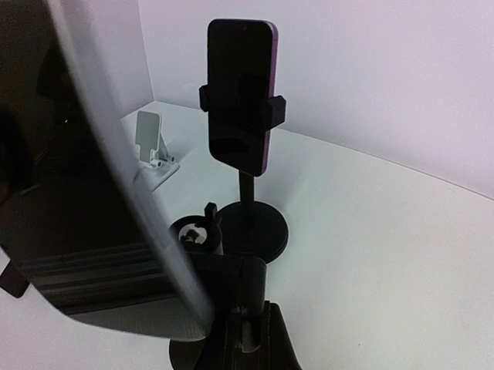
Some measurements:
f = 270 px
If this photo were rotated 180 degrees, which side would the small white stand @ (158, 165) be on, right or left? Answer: right
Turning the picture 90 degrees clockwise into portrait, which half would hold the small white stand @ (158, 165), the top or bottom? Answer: top
